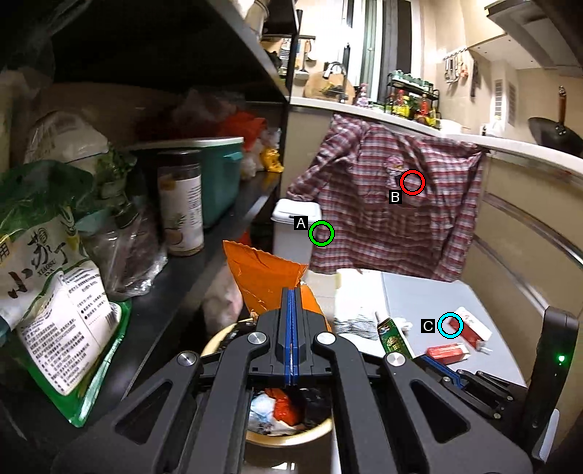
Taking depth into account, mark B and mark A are 510 mm apart.
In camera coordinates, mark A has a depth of 1119 mm.
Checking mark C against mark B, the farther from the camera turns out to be mark B.
